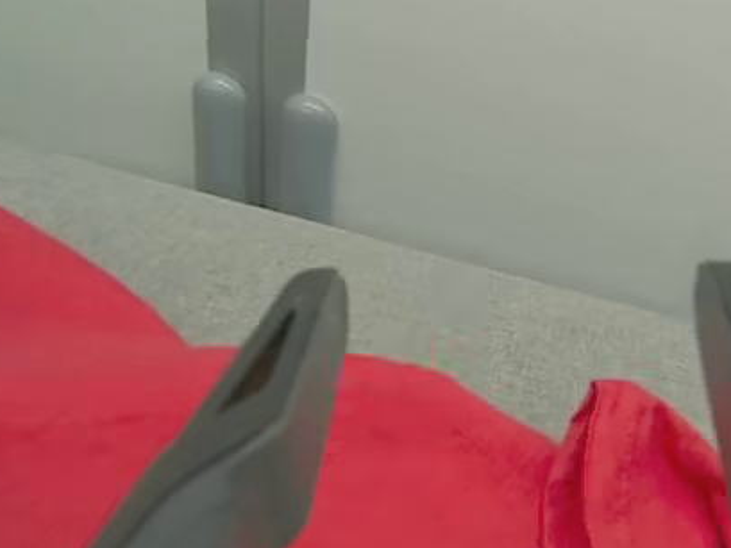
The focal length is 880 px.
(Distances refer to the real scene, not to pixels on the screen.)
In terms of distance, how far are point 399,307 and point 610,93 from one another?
11.71 inches

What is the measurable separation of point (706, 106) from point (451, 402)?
1.217 feet

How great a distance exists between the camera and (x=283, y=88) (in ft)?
2.072

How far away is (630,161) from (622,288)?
0.111 m

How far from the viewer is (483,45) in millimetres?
554

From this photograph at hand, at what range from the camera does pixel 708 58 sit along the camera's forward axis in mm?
507

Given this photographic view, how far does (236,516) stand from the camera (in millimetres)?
81

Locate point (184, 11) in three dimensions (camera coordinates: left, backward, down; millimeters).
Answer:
(122, -613, -179)

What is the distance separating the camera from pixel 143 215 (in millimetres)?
348

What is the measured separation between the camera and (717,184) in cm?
56.1

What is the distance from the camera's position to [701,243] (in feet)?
1.940

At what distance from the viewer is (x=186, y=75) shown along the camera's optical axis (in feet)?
2.132

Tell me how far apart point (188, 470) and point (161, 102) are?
2.041 feet

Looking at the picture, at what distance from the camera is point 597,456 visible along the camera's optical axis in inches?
8.81

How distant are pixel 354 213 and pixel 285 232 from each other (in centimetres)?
33.4

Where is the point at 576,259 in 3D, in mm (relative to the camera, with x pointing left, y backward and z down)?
(-156, -641, -10)

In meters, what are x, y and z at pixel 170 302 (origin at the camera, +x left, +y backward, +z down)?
(0.063, -0.303, 0.009)

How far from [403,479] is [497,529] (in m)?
0.027
